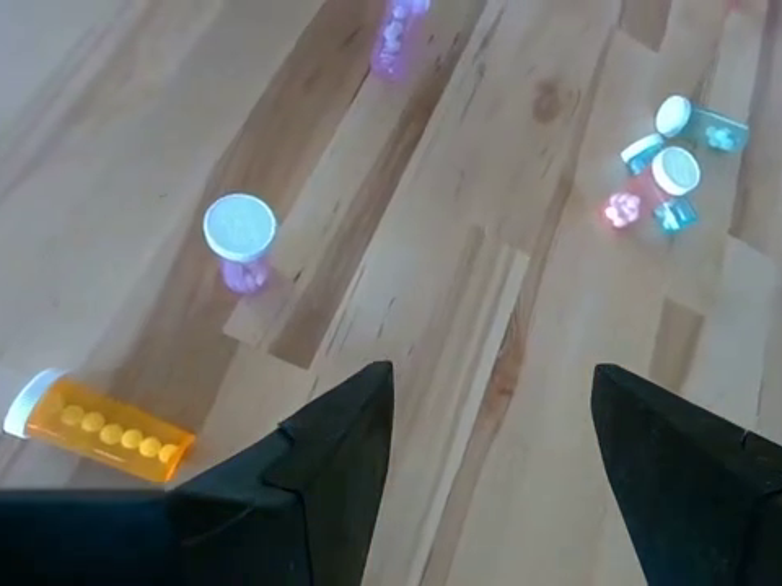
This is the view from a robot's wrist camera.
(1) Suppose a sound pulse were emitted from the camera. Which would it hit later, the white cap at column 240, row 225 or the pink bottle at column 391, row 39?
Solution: The pink bottle.
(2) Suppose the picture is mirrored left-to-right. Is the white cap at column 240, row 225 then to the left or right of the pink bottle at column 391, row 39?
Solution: Right.
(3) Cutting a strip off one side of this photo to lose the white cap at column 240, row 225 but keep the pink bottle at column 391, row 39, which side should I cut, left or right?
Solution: Left.
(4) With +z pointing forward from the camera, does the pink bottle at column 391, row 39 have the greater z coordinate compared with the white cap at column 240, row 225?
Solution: Yes.
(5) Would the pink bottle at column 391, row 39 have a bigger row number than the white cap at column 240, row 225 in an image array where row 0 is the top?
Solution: No.
